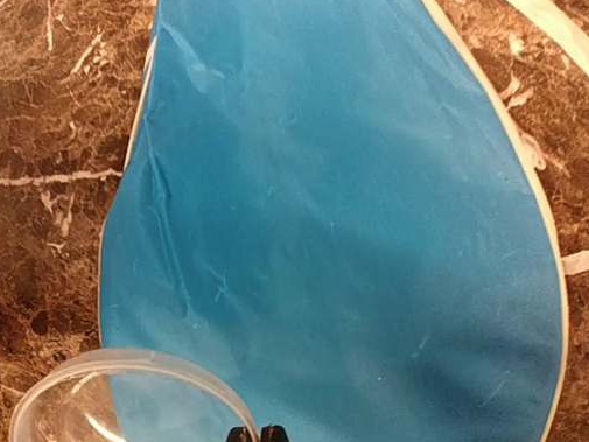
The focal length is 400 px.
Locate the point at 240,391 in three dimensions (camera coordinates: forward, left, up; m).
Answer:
(0.163, 0.023, -0.074)

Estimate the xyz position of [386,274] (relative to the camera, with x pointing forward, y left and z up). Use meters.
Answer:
(0.162, -0.038, -0.022)

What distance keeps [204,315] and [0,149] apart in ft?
0.786

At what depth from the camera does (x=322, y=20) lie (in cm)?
19.7

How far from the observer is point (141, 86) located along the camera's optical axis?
23.6 centimetres

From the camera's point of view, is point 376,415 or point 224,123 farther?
point 224,123

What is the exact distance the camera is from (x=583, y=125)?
0.169 meters

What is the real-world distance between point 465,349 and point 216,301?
0.359 feet

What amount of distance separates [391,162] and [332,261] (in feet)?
0.166

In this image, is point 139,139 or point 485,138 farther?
point 139,139

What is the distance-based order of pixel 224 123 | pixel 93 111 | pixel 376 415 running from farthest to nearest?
pixel 93 111 → pixel 224 123 → pixel 376 415

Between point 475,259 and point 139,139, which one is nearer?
point 475,259

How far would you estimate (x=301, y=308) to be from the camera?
16.7 centimetres

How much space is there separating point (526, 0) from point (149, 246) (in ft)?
0.851

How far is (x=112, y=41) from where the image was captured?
0.257 m

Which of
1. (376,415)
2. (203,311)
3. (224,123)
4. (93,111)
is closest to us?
(376,415)

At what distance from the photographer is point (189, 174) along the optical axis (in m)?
0.193

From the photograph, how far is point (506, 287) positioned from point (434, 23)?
0.132 metres

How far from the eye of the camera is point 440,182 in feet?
0.540

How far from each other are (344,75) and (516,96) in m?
0.091

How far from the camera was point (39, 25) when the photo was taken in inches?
11.68

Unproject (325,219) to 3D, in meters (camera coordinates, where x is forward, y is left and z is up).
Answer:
(0.174, -0.014, 0.001)

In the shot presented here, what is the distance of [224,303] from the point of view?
0.573ft
